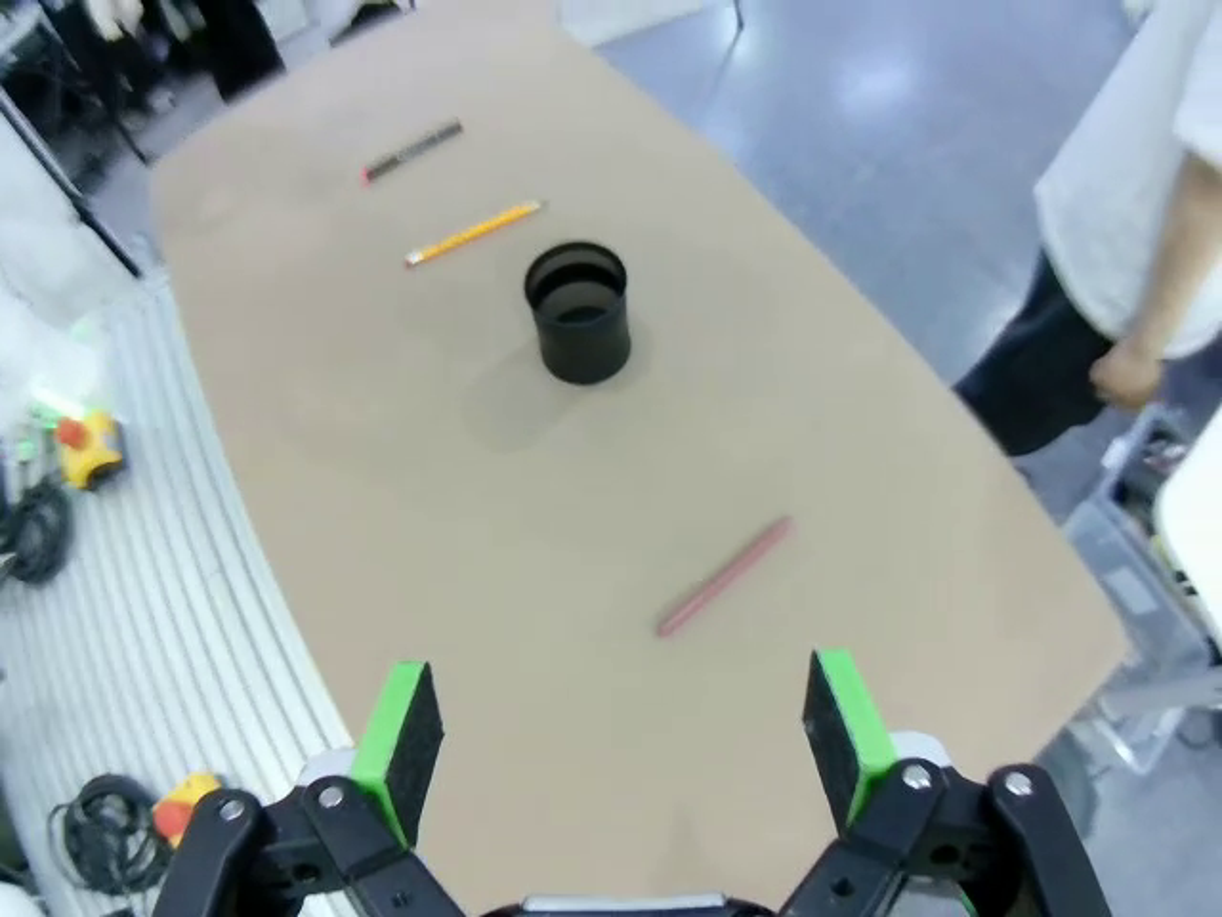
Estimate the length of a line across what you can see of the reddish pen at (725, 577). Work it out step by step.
Actual span ≈ 14.4 cm
Opposite edges: (658, 636), (792, 519)
Span in pixels = √((792 - 658)² + (636 - 519)²) = 178 px
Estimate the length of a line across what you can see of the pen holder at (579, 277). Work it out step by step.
Actual span ≈ 12.0 cm
Opposite edges: (573, 243), (581, 382)
Span in pixels = √((581 - 573)² + (382 - 243)²) = 139 px
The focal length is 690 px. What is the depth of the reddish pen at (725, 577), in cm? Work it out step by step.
Distance from the camera = focal length · actual span / span in pixels = 690 · 14.4 / 178 = 55.8 cm
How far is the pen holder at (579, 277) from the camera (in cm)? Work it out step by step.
Distance from the camera = focal length · actual span / span in pixels = 690 · 12.0 / 139 = 59.6 cm
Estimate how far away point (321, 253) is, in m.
0.68
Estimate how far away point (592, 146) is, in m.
0.71
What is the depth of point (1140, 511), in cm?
128.8
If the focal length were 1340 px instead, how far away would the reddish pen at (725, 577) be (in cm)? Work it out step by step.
Distance from the camera = focal length · actual span / span in pixels = 1340 · 14.4 / 178 = 108.4 cm
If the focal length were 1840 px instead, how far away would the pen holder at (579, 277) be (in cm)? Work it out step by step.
Distance from the camera = focal length · actual span / span in pixels = 1840 · 12.0 / 139 = 158.8 cm
